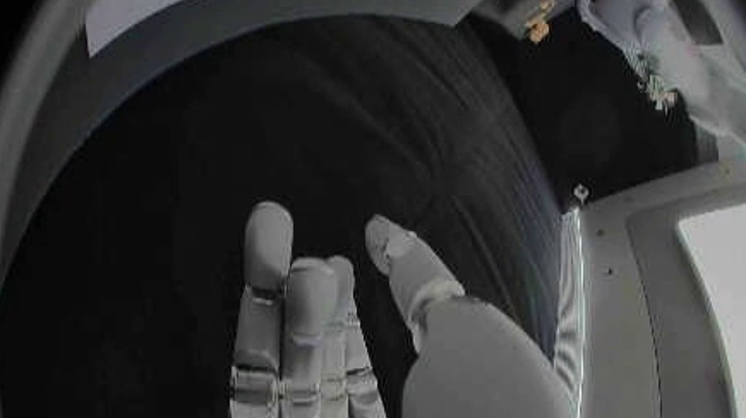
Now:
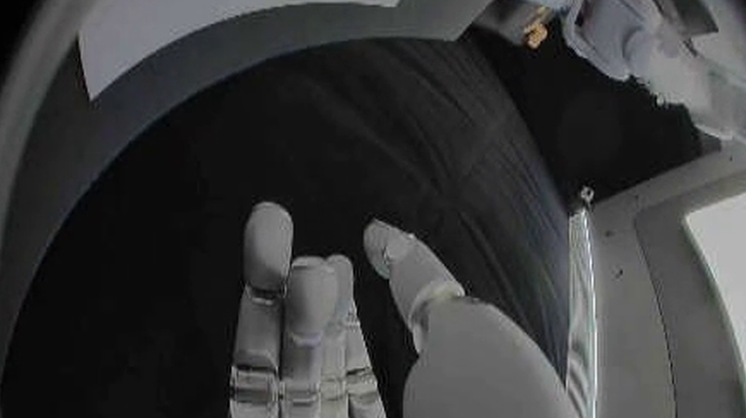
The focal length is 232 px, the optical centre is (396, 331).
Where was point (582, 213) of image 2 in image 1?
[575, 211]
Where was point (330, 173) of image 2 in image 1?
[322, 152]
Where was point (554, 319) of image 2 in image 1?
[543, 314]
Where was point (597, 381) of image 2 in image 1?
[583, 377]
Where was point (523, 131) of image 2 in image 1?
[520, 125]
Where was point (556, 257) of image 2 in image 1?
[547, 253]
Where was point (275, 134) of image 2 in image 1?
[267, 110]
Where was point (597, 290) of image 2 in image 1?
[586, 287]
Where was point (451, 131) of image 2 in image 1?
[448, 118]
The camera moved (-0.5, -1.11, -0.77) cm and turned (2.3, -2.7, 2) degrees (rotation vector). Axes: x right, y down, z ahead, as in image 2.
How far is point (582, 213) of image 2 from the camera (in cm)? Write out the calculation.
In image 1: (575, 211)
Lens distortion: too large to triangulate
Depth by eye ≈ 209.9 cm
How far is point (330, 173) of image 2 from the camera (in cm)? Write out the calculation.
In image 1: (322, 152)
Lens distortion: too large to triangulate
Depth by eye ≈ 62.5 cm
